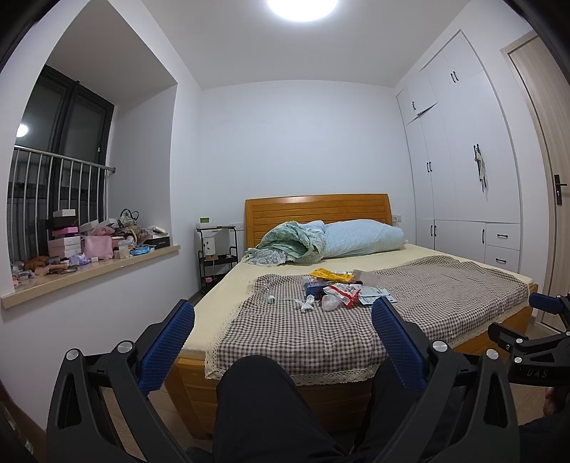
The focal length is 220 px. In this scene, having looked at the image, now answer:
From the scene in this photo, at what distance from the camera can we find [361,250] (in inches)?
71.32

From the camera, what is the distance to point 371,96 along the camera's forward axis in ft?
7.984

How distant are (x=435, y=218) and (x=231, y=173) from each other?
2.455 m

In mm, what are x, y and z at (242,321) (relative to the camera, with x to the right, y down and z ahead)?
(-131, 270, 685)

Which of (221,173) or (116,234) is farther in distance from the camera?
(221,173)

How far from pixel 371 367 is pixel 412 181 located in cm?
278.4

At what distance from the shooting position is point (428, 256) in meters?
1.256

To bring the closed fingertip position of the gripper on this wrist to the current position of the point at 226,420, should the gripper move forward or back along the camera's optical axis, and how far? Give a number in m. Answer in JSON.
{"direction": "forward", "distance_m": 0.122}

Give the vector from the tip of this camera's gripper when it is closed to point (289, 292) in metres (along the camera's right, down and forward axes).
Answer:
(0.030, 0.204, 0.842)

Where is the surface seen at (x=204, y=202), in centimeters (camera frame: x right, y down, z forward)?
(-90.9, -43.6, 244.3)

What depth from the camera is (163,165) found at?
5.641 feet

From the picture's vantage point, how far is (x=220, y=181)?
244.8cm

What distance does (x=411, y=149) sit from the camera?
2.416 m

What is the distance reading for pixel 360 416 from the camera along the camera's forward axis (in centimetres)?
52.7

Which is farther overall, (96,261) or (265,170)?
(265,170)

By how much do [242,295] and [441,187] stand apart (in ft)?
7.571

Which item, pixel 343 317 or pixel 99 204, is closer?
pixel 343 317

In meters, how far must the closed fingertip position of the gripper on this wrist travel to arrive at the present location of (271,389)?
0.296

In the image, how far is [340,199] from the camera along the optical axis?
247.0cm

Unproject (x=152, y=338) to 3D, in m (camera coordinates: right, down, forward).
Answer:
(-0.068, 0.052, 0.092)

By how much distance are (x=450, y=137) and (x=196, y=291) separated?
3134 millimetres

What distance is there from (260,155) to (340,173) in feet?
3.198

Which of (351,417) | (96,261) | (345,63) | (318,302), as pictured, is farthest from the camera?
(345,63)

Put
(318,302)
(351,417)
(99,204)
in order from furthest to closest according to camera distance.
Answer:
1. (99,204)
2. (318,302)
3. (351,417)

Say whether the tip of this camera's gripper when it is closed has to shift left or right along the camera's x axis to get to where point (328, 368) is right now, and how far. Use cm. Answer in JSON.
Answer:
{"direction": "right", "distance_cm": 12.1}

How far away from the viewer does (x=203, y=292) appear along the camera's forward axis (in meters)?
2.312

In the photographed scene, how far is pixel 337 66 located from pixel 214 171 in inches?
80.85
